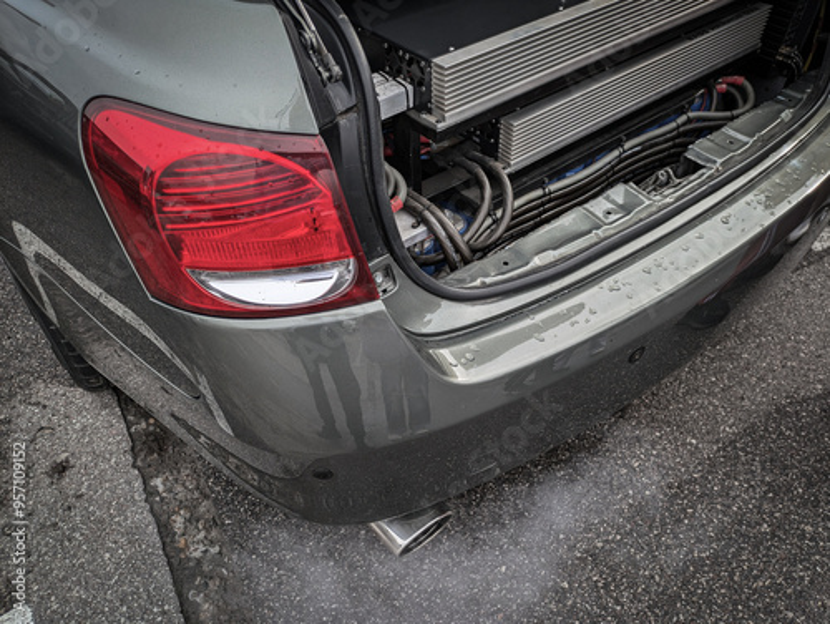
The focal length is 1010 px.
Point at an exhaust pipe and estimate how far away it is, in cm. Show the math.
Pixel: (412, 528)
Endpoints: (380, 540), (452, 513)
Size in the image = √((452 - 380)² + (540 - 513)²) = 77 px
Actual size ≈ 10.8 cm
Distance from the camera = focal length · actual size / size in the image = 1010 · 10.8 / 77 = 141.7 cm
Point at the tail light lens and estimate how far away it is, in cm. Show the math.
Pixel: (226, 213)
Endpoints: (83, 140), (375, 292)
Size in the image = √((375 - 83)² + (292 - 140)²) = 329 px
Actual size ≈ 35.3 cm
Distance from the camera = focal length · actual size / size in the image = 1010 · 35.3 / 329 = 108.4 cm
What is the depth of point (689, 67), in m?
1.75
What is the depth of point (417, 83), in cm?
141.5
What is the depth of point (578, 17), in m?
1.46
